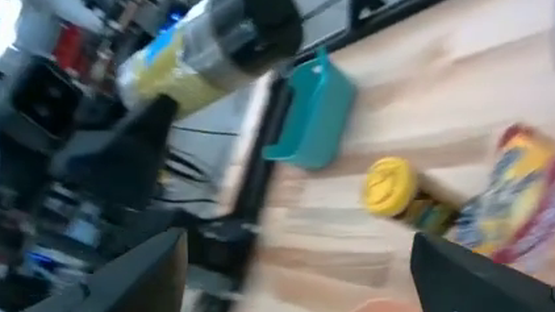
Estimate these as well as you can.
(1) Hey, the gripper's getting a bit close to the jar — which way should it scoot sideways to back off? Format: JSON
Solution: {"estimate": "right"}
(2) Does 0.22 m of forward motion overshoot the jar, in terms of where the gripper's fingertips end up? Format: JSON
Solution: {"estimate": true}
